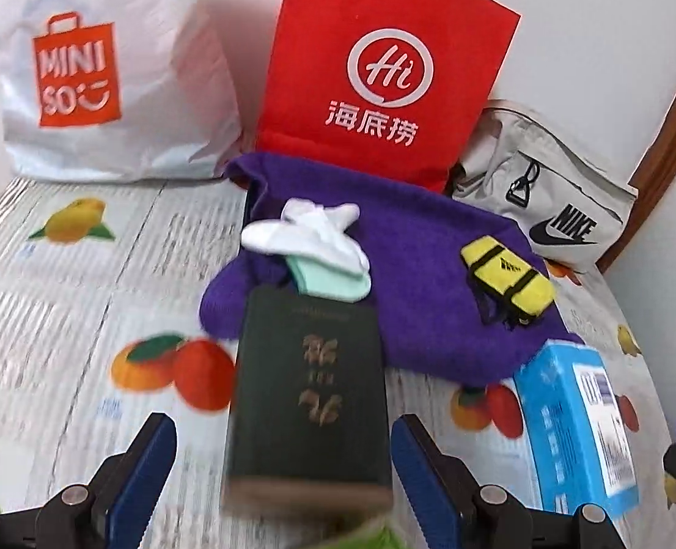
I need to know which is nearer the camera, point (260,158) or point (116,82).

point (116,82)

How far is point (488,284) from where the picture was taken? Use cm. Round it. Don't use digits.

thirty-six centimetres

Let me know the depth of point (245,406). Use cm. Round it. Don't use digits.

sixteen centimetres

